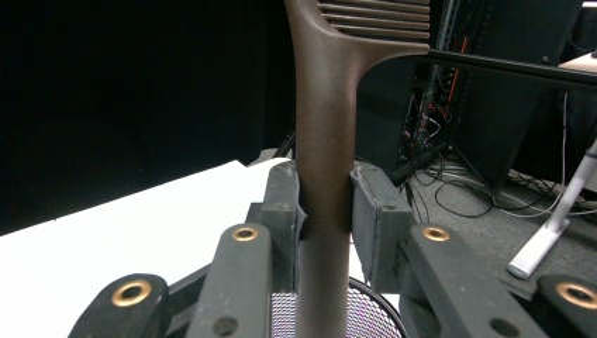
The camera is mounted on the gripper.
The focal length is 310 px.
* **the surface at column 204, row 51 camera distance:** 729 mm.
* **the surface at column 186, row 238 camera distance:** 339 mm.
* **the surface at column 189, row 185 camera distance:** 433 mm.
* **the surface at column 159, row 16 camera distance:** 629 mm.
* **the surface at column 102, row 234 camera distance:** 340 mm.
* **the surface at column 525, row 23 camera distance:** 1211 mm.
